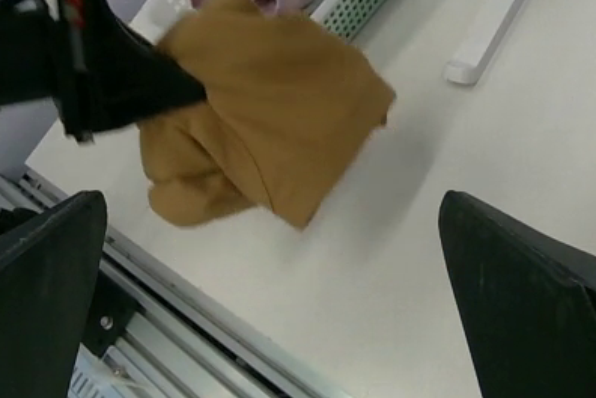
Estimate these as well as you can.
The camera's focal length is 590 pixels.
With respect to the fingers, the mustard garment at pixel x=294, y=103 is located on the right.
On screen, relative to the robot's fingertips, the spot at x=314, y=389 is lower.
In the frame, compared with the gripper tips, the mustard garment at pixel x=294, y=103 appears higher.
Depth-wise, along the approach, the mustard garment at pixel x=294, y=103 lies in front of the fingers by 19.7 cm.
